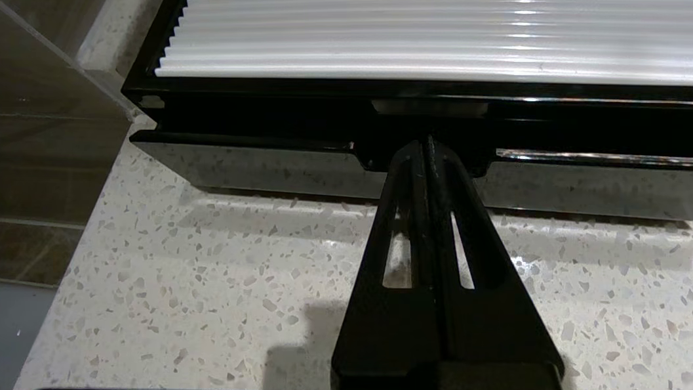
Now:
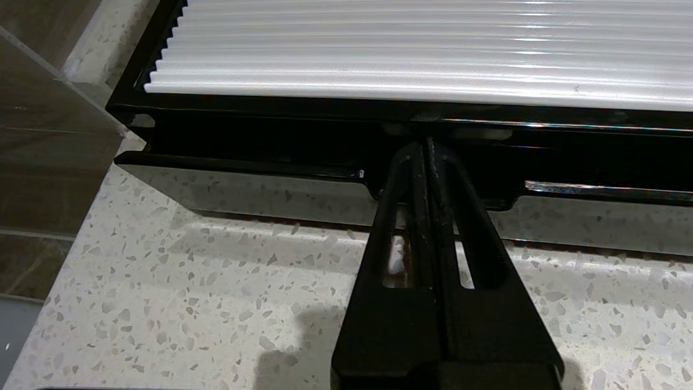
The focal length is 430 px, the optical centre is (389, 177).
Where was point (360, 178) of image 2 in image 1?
[350, 149]
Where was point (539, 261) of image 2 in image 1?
[516, 227]
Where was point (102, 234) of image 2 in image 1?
[115, 210]
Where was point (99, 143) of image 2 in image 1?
[109, 130]
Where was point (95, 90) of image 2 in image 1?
[106, 77]
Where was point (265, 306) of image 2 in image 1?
[268, 273]
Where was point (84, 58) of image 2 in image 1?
[95, 47]
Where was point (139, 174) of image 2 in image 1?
[151, 152]
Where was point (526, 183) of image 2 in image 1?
[497, 151]
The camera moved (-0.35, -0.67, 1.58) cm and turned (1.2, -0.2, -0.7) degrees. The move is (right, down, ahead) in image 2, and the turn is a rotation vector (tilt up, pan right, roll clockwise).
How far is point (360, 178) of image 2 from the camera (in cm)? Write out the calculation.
In image 1: (350, 149)
Lens distortion: small
Without the rotation = (350, 149) rotated by (-1.2, 0.2, 0.7) degrees = (352, 158)
Parallax in y = 158 - 178 = -20 px
Pixels from centre = 158 - 177 = -19 px
Depth = (focal length * move down - pixels from centre * move ahead) / parallax = (430 * (-0.67) - (-19) * 1.58) / (-20) = (-288.1 - (-30.02)) / (-20) = -258.08 / (-20) = 12.9 cm
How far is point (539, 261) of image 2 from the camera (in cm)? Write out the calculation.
In image 1: (516, 227)
Lens distortion: small
Without the rotation = (516, 227) rotated by (-1.2, 0.2, 0.7) degrees = (517, 238)
Parallax in y = 238 - 261 = -23 px
Pixels from centre = 238 - 177 = 61 px
Depth = (focal length * move down - pixels from centre * move ahead) / parallax = (430 * (-0.67) - 61 * 1.58) / (-23) = (-288.1 - 96.38) / (-23) = -384.48 / (-23) = 16.7 cm
